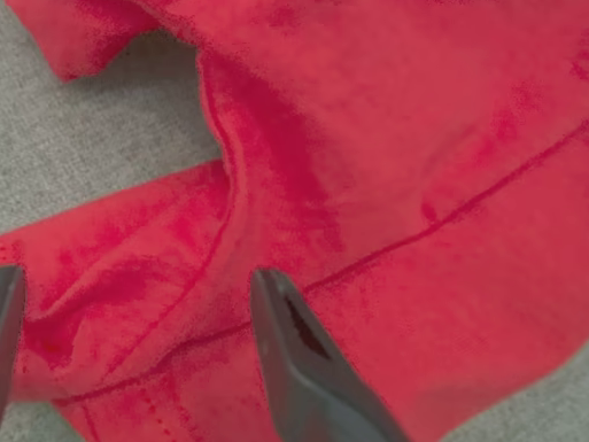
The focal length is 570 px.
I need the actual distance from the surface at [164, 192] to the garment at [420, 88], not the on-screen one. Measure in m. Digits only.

0.058

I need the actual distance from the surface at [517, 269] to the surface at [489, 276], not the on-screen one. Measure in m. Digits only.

0.006

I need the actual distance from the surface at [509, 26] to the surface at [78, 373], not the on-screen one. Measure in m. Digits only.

0.123

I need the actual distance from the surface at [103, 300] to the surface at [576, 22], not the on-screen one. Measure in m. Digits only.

0.127

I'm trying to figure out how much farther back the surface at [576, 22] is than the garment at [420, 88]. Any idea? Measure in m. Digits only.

0.026

